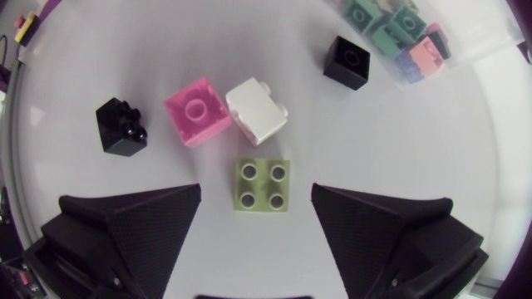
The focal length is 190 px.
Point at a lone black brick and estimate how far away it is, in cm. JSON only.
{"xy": [122, 125], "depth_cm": 9.3}
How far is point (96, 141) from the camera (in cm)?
11.7
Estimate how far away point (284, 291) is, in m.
0.109
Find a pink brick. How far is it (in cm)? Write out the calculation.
Location: (197, 111)
Edges: (175, 126), (219, 99)
Size in the image = sqrt((219 - 175)^2 + (126 - 99)^2) = 52 px
Real size: about 3.1 cm
Depth = focal length * real size / size in the image = 190 * 3.1 / 52 = 11.3 cm
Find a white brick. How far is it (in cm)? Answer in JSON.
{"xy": [255, 111], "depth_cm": 10.0}
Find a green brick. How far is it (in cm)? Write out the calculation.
Location: (261, 184)
Edges: (235, 183), (289, 186)
Size in the image = sqrt((289 - 235)^2 + (186 - 183)^2) = 54 px
Real size: about 3.0 cm
Depth = focal length * real size / size in the image = 190 * 3.0 / 54 = 10.6 cm
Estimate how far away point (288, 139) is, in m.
0.129
